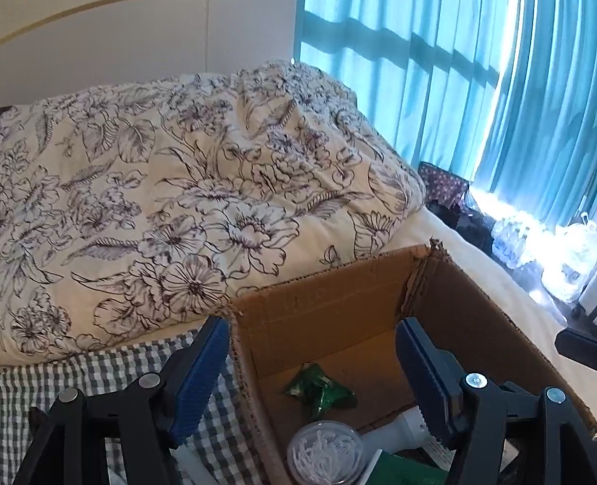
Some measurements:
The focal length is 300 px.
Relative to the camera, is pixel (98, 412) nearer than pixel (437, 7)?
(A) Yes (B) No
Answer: A
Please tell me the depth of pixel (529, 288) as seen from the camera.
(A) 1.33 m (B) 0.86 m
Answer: A
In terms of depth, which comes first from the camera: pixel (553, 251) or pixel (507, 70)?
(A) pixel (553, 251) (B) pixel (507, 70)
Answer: A
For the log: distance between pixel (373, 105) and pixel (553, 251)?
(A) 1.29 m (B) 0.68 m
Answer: A
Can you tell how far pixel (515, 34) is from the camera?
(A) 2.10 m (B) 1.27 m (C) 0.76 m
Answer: B
